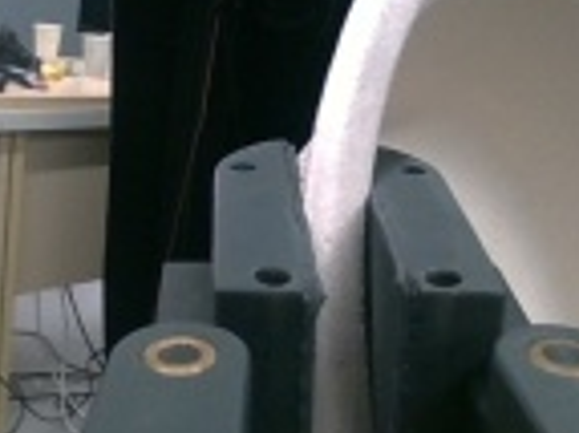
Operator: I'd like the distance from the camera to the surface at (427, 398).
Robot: ~8 centimetres.
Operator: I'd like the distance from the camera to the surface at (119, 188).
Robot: ~156 centimetres.
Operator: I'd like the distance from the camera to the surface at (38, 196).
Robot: ~173 centimetres.
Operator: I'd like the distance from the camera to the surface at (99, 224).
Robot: ~185 centimetres.
